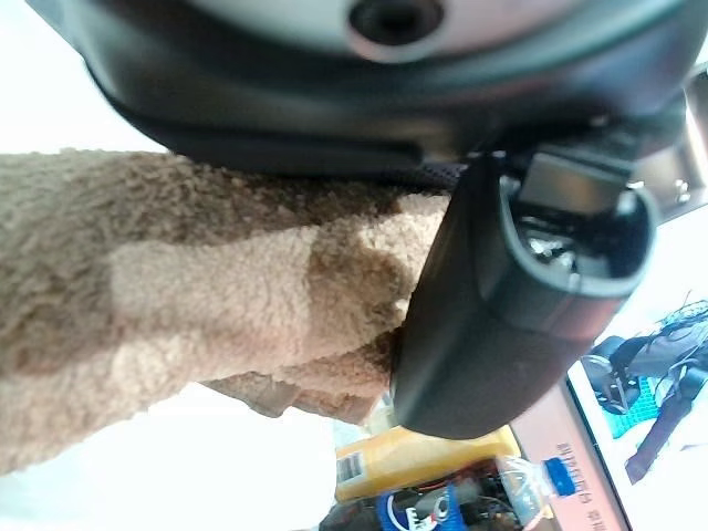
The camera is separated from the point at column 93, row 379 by 59 mm.
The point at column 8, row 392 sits 53 mm from the camera.
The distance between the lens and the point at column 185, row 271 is 65 mm.
